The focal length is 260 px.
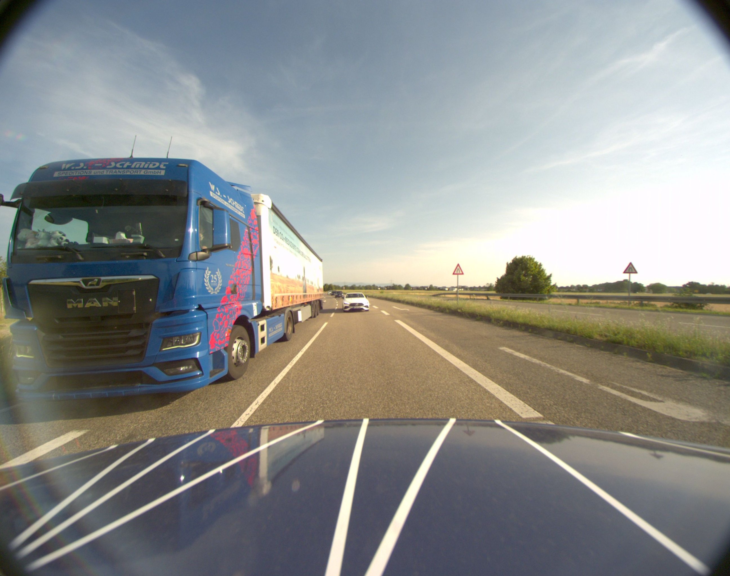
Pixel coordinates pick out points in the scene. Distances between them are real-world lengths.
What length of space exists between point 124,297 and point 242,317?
189cm

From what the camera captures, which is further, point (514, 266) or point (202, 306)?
point (514, 266)

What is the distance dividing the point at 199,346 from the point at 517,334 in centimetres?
908

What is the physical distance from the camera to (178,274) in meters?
3.36

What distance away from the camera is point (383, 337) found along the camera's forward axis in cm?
909

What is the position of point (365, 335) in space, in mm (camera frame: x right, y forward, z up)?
(-48, 9453, -1651)

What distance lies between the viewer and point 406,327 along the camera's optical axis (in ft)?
36.5

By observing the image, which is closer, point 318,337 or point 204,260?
point 204,260

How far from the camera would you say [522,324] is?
9.02m

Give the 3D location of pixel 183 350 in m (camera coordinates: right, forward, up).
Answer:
(-2.50, 3.51, -0.82)

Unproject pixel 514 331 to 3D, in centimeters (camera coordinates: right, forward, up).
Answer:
(524, 909, -144)

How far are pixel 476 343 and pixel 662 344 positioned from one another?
12.1ft

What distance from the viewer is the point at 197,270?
347 cm

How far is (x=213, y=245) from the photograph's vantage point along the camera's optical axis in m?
3.70

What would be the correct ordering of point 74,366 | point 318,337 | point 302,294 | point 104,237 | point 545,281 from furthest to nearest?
point 545,281 > point 302,294 > point 318,337 > point 104,237 > point 74,366

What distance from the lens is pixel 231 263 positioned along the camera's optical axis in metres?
4.65

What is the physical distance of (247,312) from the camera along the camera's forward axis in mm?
5213

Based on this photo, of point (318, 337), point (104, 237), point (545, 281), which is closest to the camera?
point (104, 237)

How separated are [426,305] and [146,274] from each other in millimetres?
18906

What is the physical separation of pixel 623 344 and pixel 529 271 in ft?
89.2

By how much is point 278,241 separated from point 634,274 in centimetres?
2104

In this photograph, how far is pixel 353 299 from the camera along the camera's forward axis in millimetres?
18994

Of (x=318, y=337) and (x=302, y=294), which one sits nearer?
(x=318, y=337)
